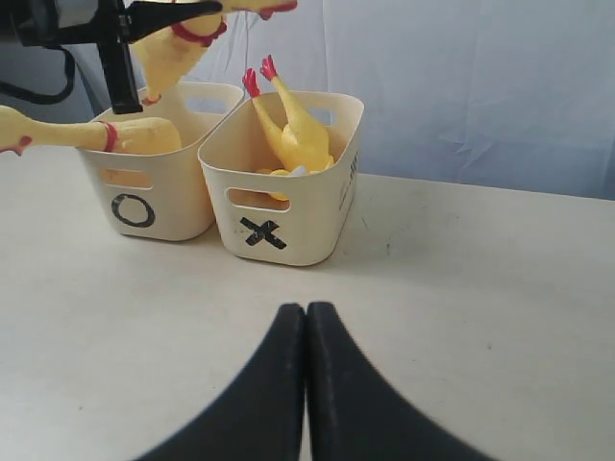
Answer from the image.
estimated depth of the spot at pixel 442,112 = 32 inches
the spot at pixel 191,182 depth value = 24 inches
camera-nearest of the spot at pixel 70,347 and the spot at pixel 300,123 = The spot at pixel 70,347
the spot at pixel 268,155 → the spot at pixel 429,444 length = 26 inches
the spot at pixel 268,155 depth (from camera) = 28 inches
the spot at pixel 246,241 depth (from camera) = 23 inches
